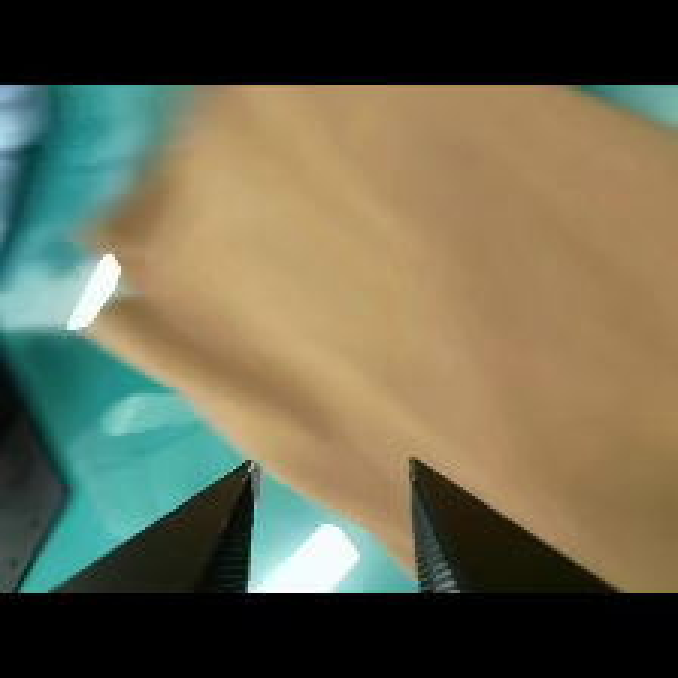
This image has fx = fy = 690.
**What's the camera depth reading for the spot at pixel [328, 519]?
[A] 13.6 inches
[B] 19.9 inches**
A

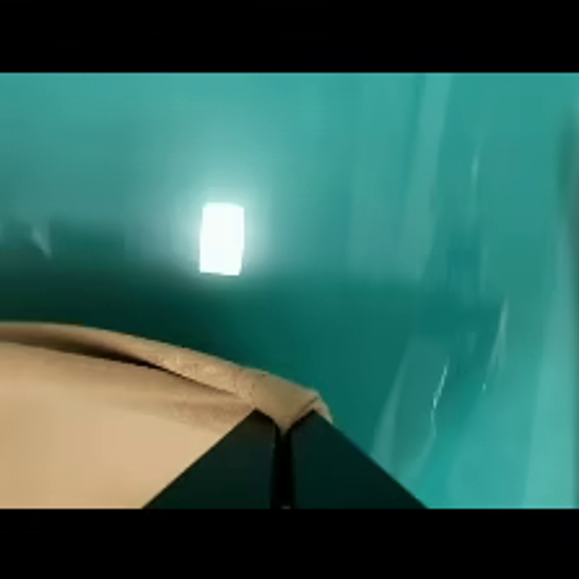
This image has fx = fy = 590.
**What's the camera depth reading for the spot at pixel [286, 445]?
[A] 5.4 inches
[B] 2.4 inches**
A

